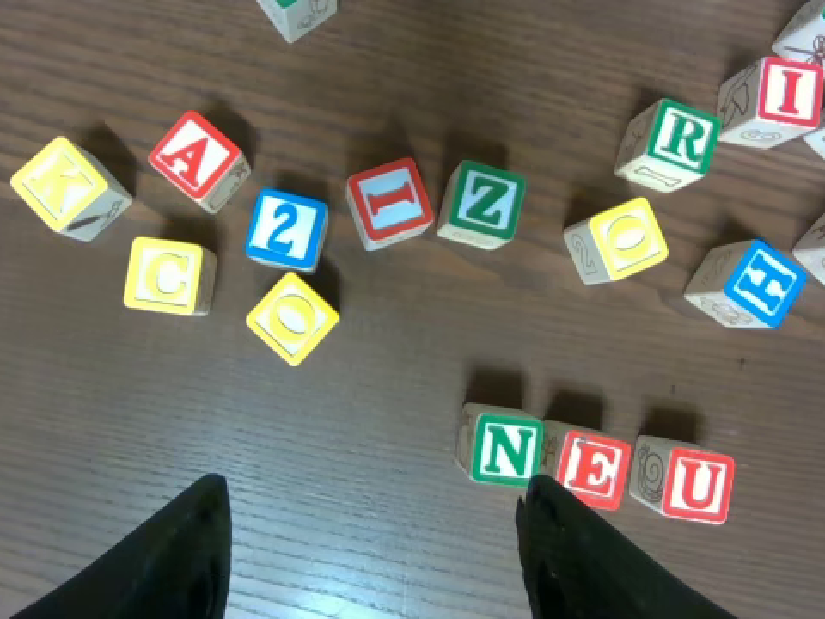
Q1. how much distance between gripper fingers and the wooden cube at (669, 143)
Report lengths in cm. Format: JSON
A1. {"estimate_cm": 23.1}

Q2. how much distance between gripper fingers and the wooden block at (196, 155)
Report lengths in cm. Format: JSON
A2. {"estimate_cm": 18.6}

